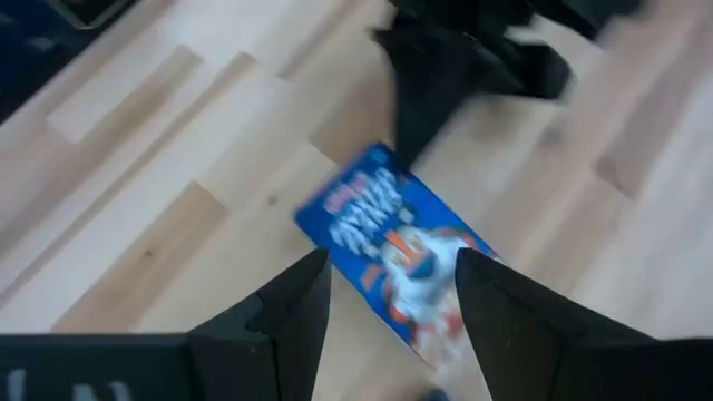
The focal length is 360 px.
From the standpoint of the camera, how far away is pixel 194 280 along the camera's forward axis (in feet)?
0.798

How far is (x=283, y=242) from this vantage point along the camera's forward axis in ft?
0.818

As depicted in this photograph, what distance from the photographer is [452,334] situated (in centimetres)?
19.0

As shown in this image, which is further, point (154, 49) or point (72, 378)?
point (154, 49)

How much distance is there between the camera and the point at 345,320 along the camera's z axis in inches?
9.43

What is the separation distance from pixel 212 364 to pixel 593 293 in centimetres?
27.5

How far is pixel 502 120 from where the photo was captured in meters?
0.269

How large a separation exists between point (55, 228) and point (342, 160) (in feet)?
0.681

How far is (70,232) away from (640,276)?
0.399 metres

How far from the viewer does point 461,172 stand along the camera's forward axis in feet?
0.855

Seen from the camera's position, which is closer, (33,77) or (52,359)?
(52,359)

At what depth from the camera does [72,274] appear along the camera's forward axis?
24.3 cm

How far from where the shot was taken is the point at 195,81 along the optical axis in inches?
10.77

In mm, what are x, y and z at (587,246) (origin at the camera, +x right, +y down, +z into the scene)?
(160, 32, 251)

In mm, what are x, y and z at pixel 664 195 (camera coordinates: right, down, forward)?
(221, -4, 259)

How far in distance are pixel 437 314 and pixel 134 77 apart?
0.913 ft

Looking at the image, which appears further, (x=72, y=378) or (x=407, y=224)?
(x=407, y=224)
